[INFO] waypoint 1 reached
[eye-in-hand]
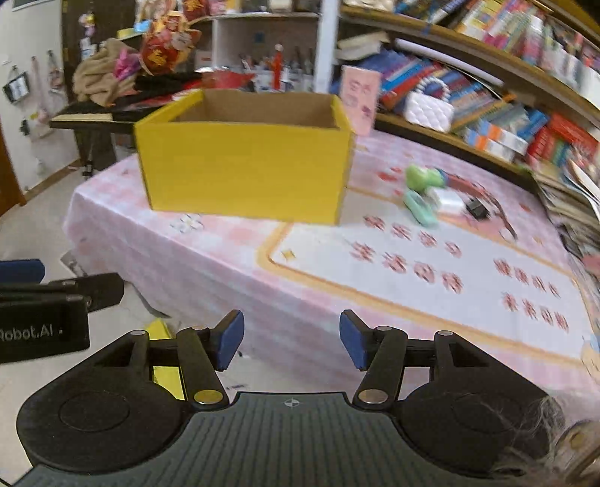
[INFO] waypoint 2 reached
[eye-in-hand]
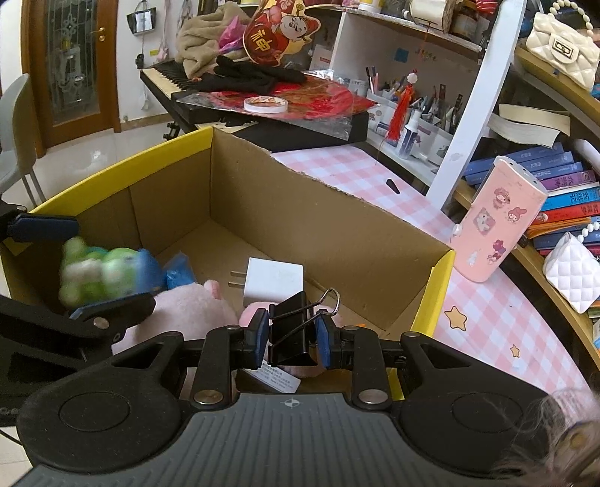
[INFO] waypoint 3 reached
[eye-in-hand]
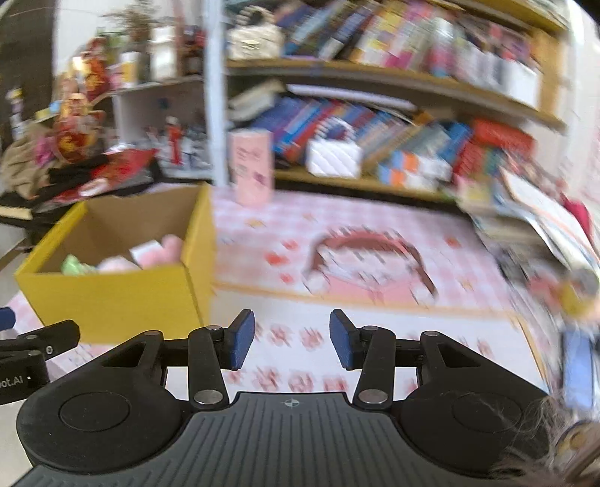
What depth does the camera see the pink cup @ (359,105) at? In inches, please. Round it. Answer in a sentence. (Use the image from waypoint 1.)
Looking through the camera, the pink cup @ (359,105) is about 22in away.
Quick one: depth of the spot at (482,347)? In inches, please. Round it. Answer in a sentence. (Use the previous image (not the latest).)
The distance from the camera to the spot at (482,347) is 10in.
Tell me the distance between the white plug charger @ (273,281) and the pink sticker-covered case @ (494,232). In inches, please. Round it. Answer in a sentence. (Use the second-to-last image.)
The white plug charger @ (273,281) and the pink sticker-covered case @ (494,232) sit about 11in from each other.
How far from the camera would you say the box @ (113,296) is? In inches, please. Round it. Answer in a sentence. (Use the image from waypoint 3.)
The camera sees the box @ (113,296) at a depth of 9in.
